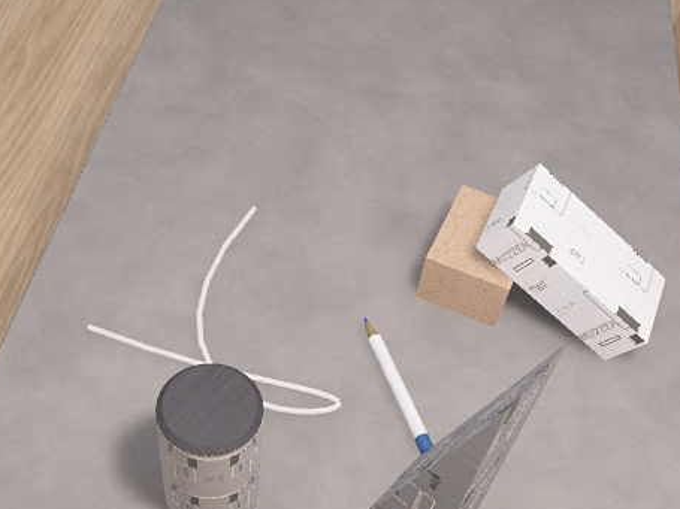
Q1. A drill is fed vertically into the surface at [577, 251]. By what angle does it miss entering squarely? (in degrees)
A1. Roughly 28°.

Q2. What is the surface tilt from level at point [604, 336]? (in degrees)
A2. Roughly 90°.

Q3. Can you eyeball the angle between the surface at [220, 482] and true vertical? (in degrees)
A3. Roughly 0°.

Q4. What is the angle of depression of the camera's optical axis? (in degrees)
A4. Roughly 48°.

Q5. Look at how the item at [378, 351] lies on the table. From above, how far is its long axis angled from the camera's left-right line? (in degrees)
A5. Roughly 69°.

